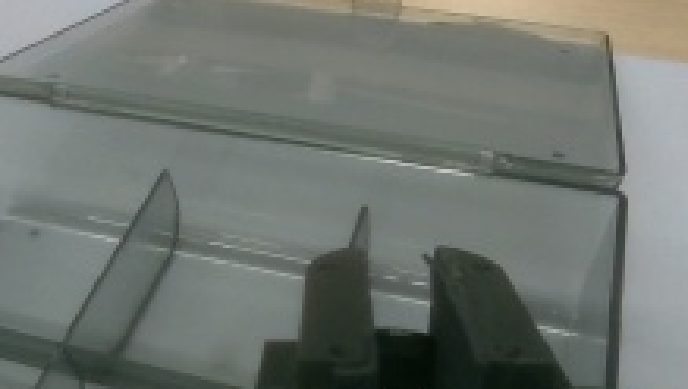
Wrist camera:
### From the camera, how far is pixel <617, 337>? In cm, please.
13.1 cm.

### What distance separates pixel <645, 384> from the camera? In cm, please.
17.4 cm.

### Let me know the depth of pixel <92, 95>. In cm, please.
19.0 cm.

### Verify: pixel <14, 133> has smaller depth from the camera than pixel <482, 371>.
No.

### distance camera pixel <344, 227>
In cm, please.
19.4 cm.

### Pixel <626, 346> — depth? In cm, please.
18.1 cm.

